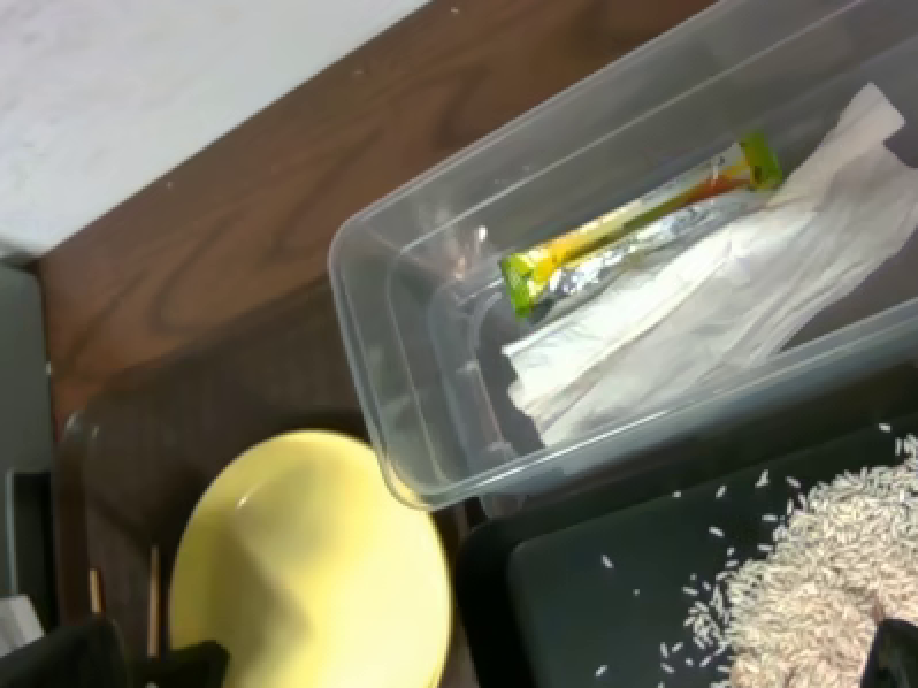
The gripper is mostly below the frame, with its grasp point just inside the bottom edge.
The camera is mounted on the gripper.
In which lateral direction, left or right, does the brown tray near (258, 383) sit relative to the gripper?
left
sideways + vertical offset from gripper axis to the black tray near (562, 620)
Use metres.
right by 0.035 metres / down by 0.168 metres
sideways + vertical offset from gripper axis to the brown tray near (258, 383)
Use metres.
left by 0.142 metres / down by 0.103 metres
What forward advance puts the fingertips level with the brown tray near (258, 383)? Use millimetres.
351 millimetres
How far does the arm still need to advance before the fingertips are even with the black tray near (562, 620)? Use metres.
0.212 metres
